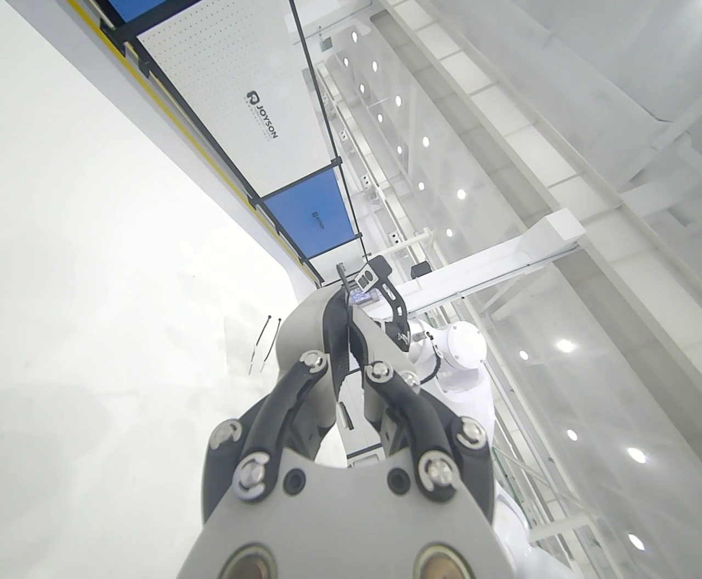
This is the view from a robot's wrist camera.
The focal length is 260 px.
Input: What is the true 3D distance from the spot at pixel column 617, row 310 to the spot at pixel column 527, row 378?
Output: Approx. 6.2 ft.
Input: If I'm looking through this camera, how far away is the spot at pixel column 447, row 351?
Output: Approx. 1.2 ft.
Input: How far is the spot at pixel column 169, row 69 from the spot at pixel column 447, row 351?
Output: Approx. 7.6 ft.
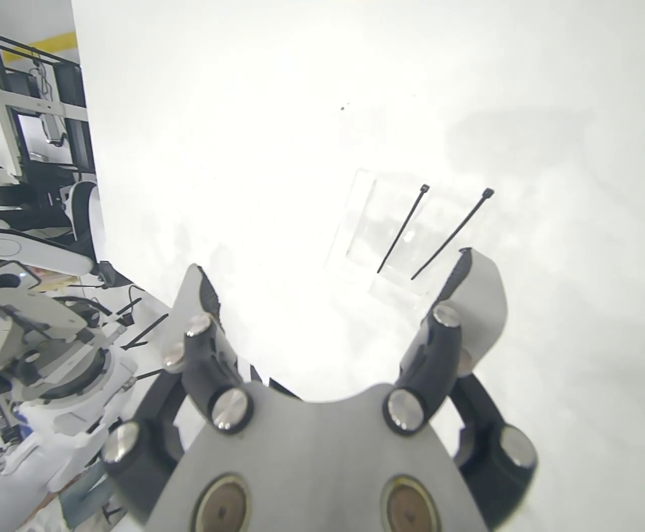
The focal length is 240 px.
Input: What is the true 3D distance from the spot at pixel column 331, row 195 to the spot at pixel column 513, row 201?
Output: Approx. 0.5 ft.
Input: If I'm looking through this camera, how far away is the spot at pixel column 97, row 271?
Output: Approx. 4.8 ft.
Input: How far is the spot at pixel column 158, row 35 from the spot at pixel column 355, row 12?
Output: Approx. 1.0 ft.
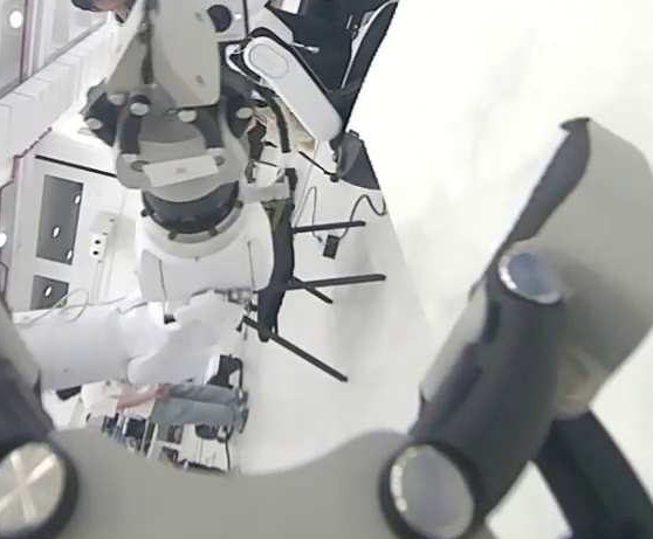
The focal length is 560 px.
Input: What is the true 3D distance from the spot at pixel column 652, row 392 to the spot at pixel column 331, row 407?
Output: Approx. 8.4 ft.
Input: If I'm looking through this camera, how far away is the spot at pixel column 331, row 407?
Output: Approx. 8.9 ft.
Input: How far is the spot at pixel column 335, row 396 from the spot at pixel column 584, row 475?
Output: Approx. 8.8 ft.
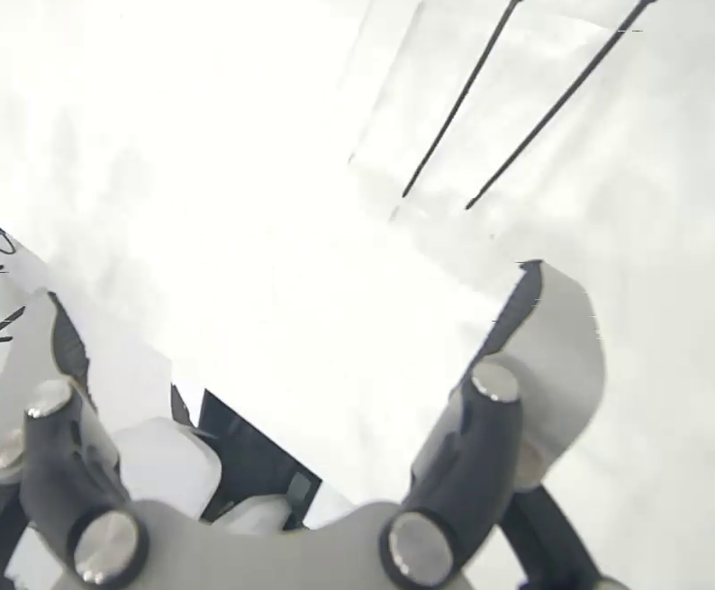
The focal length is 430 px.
Input: What is the true 3D distance from the spot at pixel column 586, row 529 to the spot at pixel column 665, row 313?
Output: Approx. 0.4 ft.
Input: If I'm looking through this camera, how far away is the spot at pixel column 674, row 29?
Output: Approx. 0.5 ft.
Input: How far is the spot at pixel column 188, row 178 from the spot at pixel column 674, row 29?
Output: Approx. 0.9 ft.
